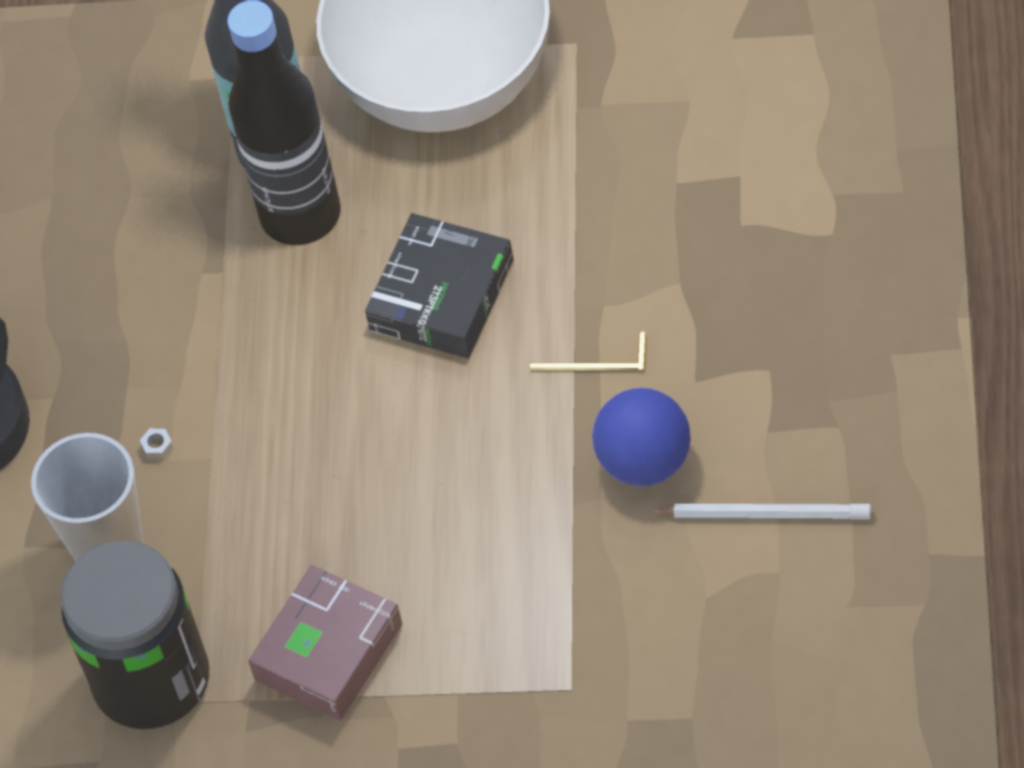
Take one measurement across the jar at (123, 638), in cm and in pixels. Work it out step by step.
Physical span: about 8.0 cm
Opposite edges: (76, 655), (192, 614)
Span in pixels = sqrt((192 - 76)^2 + (655 - 614)^2) = 123 px
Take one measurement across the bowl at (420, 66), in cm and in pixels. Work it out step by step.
Physical span: about 15.5 cm
Opposite edges: (328, 66), (537, 66)
Span in pixels = 537 - 328 = 209 px
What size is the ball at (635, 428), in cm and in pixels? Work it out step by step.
Physical span: about 6.5 cm
Opposite edges: (614, 397), (669, 477)
Span in pixels = sqrt((669 - 614)^2 + (477 - 397)^2) = 97 px
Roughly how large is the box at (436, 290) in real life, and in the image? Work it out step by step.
Physical span: about 9.2 cm
Opposite edges: (413, 342), (465, 227)
Span in pixels = sqrt((465 - 413)^2 + (342 - 227)^2) = 126 px
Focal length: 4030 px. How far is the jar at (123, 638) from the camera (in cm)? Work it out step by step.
Depth = focal length * physical span / span in pixels = 4030 * 8.0 / 123 = 262.1 cm
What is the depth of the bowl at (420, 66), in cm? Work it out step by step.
Depth = focal length * physical span / span in pixels = 4030 * 15.5 / 209 = 298.9 cm
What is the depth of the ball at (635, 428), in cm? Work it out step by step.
Depth = focal length * physical span / span in pixels = 4030 * 6.5 / 97 = 270.1 cm
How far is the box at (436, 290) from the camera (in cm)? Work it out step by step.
Depth = focal length * physical span / span in pixels = 4030 * 9.2 / 126 = 294.3 cm
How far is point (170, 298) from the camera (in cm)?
287.6
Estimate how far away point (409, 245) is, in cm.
284.4
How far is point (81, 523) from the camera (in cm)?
267.3
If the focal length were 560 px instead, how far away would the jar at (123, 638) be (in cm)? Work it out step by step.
Depth = focal length * physical span / span in pixels = 560 * 8.0 / 123 = 36.4 cm
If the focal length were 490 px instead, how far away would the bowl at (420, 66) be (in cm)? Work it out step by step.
Depth = focal length * physical span / span in pixels = 490 * 15.5 / 209 = 36.3 cm
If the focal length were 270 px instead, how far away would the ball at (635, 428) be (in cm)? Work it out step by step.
Depth = focal length * physical span / span in pixels = 270 * 6.5 / 97 = 18.1 cm
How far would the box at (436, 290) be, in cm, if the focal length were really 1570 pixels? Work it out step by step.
Depth = focal length * physical span / span in pixels = 1570 * 9.2 / 126 = 114.6 cm
